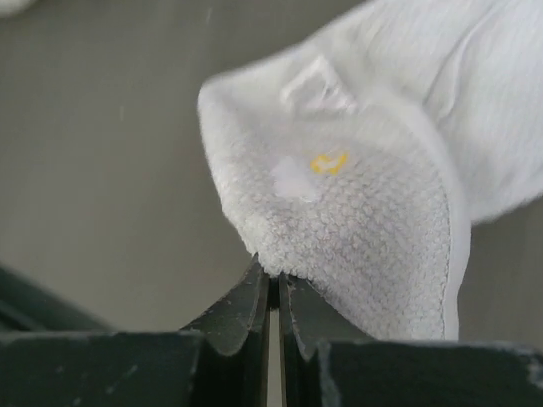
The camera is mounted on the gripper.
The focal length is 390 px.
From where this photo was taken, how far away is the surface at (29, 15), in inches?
13.6 inches

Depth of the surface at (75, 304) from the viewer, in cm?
29.1 centimeters

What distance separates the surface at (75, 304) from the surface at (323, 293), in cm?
24.1 centimeters

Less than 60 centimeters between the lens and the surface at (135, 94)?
Yes

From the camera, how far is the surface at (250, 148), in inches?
6.5 inches

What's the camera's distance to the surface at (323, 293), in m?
0.117 meters

